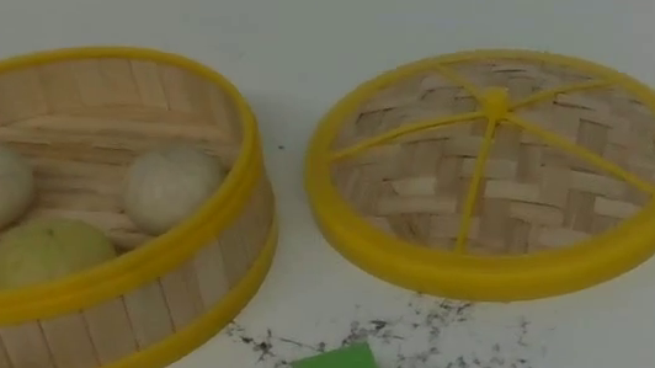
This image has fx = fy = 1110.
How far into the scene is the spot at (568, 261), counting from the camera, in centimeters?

Relative to the camera, the spot at (568, 261) sits at a depth of 53.9 cm.

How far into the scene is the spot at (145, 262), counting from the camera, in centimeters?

Relative to the camera, the spot at (145, 262) sits at a depth of 51.0 cm.

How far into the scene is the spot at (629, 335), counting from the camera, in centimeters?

Relative to the camera, the spot at (629, 335) sits at a depth of 51.6 cm.

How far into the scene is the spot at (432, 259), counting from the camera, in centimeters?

Relative to the camera, the spot at (432, 259) sits at a depth of 55.0 cm.

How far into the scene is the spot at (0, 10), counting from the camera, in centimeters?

Relative to the camera, the spot at (0, 10) sits at a depth of 88.2 cm.

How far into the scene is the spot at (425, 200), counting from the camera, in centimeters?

Relative to the camera, the spot at (425, 200) sits at a depth of 58.0 cm.

